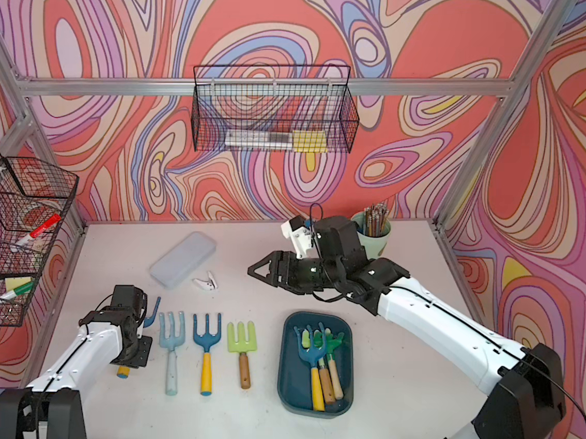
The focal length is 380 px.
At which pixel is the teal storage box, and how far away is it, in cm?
(294, 390), 87.0 cm
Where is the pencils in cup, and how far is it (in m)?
(375, 215), 0.995 m
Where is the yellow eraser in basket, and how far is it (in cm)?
(311, 137), 92.6 cm
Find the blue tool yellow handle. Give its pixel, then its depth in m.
(312, 354), 0.926 m
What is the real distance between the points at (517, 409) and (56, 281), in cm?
112.7
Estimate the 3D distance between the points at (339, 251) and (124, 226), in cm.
85.7
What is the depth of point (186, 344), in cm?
96.4
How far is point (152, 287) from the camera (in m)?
1.073
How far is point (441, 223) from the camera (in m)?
1.257
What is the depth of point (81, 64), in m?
0.890
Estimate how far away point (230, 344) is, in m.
0.957
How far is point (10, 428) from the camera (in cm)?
42.9
